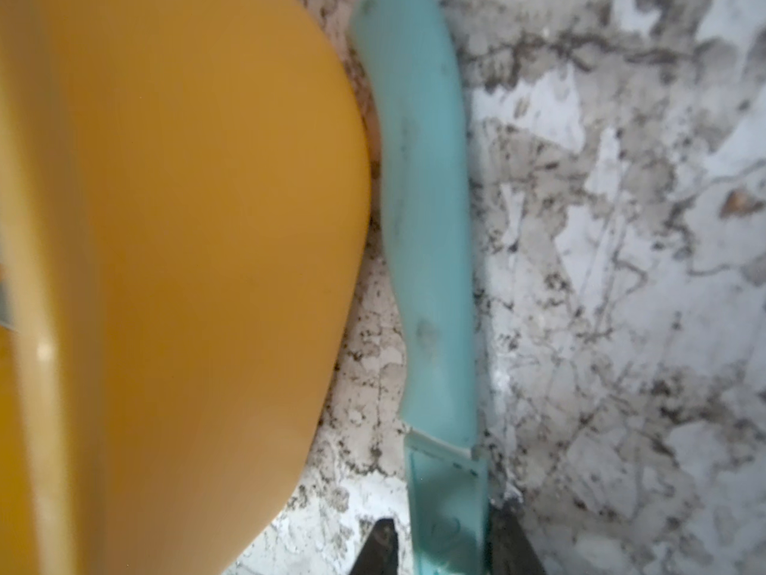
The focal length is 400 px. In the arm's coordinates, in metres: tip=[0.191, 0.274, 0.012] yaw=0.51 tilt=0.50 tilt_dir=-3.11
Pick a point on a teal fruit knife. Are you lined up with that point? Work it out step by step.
Teal fruit knife: pixel (428, 126)
Where the gripper would land: (435, 543)
Error right in the image ≈ 0.000 m
Error up in the image ≈ 0.085 m
Image right, in the arm's axes = (cos(yaw), sin(yaw)) = (cos(0.51), sin(0.51)) = (0.873, 0.488)
Image up, in the arm's axes = (-sin(yaw), cos(yaw)) = (-0.488, 0.873)
Move = error right × image right + error up × image up = 0.000 × (0.873, 0.488) + 0.085 × (-0.488, 0.873) = (-0.041, 0.074) m
New position = tip + move = (0.191, 0.274) + (-0.041, 0.074) = (0.150, 0.348) m
Length of the move = √((-0.041)² + 0.074²) = 0.085 m
Lined up (within 0.02 m)? 0.085 ≥ 0.02, so no
